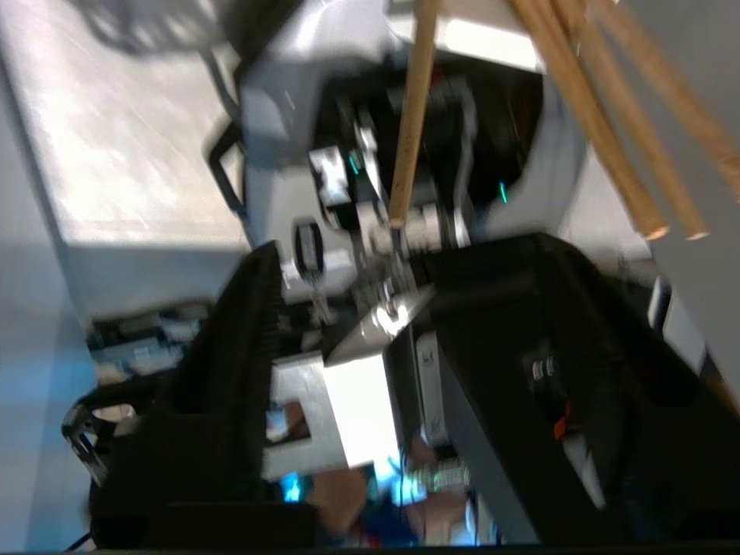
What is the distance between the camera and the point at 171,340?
4.051 feet

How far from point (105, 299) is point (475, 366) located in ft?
3.227

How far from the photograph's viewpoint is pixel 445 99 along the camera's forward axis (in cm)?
63.1

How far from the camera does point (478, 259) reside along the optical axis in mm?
487

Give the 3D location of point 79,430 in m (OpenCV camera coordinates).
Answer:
(-0.246, 0.129, 0.421)

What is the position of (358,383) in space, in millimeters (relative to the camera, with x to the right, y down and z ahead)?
(-10, 88, 417)

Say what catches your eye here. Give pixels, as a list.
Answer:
- chopsticks [592, 115]

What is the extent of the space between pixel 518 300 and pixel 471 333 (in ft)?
0.184

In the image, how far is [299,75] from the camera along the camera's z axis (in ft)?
1.844

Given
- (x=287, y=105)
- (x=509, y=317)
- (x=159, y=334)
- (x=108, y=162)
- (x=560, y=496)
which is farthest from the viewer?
(x=159, y=334)

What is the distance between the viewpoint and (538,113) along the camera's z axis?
0.662 metres

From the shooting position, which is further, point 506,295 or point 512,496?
point 506,295

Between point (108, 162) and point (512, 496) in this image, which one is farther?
point (108, 162)

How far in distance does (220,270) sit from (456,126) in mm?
641

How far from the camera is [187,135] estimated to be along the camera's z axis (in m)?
0.827

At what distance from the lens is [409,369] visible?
16.84 inches

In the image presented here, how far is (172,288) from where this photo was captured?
111.7cm

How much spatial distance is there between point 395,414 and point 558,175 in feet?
1.566
